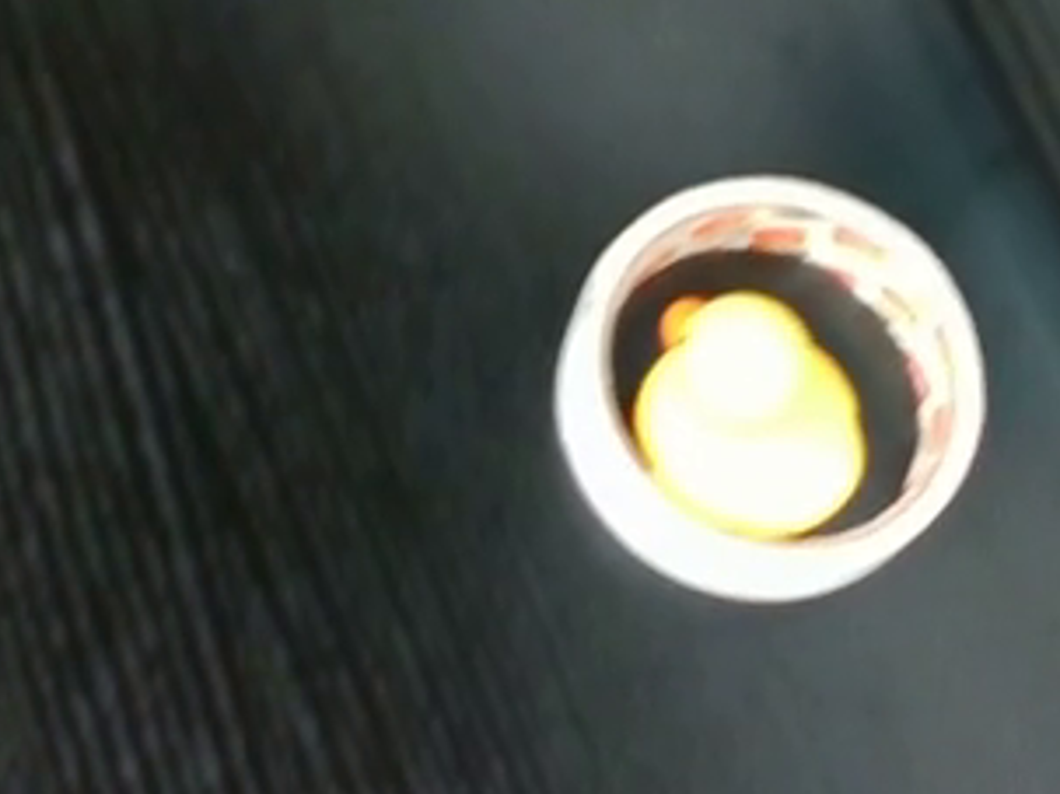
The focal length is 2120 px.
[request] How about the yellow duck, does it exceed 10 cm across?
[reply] Nope.
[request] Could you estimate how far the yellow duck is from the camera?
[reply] About 44.6 cm.
